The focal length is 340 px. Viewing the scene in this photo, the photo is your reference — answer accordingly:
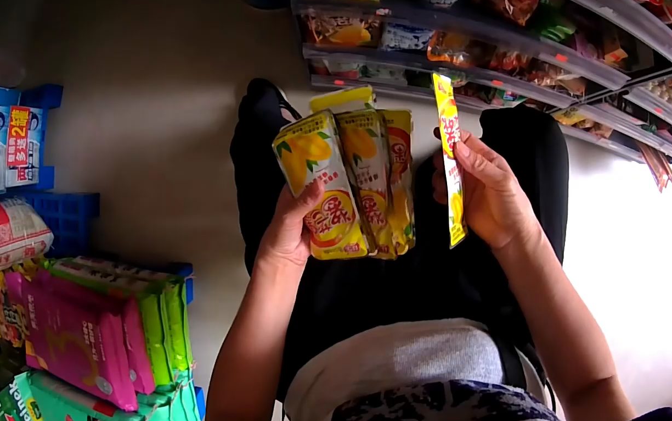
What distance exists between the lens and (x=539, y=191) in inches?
16.58

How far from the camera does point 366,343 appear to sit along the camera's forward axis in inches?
12.76

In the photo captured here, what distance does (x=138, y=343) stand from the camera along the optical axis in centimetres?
67.3

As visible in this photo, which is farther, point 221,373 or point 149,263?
point 149,263

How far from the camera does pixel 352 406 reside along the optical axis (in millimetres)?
241

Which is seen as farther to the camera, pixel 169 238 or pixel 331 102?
pixel 169 238

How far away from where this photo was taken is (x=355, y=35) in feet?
1.776

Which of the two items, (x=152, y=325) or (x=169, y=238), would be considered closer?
(x=152, y=325)

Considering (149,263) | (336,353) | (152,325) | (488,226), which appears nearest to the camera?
(488,226)

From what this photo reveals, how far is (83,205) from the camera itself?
89.8cm

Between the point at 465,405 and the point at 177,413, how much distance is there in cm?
86.3

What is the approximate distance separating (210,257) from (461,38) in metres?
0.898

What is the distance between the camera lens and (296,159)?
348 millimetres

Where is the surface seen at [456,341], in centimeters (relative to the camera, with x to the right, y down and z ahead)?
(11.7, 12.6, 29.7)

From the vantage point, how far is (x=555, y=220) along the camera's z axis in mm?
406

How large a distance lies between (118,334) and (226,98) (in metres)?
0.688

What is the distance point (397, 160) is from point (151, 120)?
0.904 metres

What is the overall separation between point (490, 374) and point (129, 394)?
0.820m

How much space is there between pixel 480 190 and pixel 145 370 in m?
0.837

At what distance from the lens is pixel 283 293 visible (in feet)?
1.240

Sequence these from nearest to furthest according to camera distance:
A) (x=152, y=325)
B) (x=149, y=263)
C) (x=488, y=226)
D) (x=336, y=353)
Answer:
(x=488, y=226)
(x=336, y=353)
(x=152, y=325)
(x=149, y=263)

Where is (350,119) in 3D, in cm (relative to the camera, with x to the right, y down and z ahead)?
(1.4, -9.2, 33.4)

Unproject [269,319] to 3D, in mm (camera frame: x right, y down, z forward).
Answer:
(-74, 118, 353)
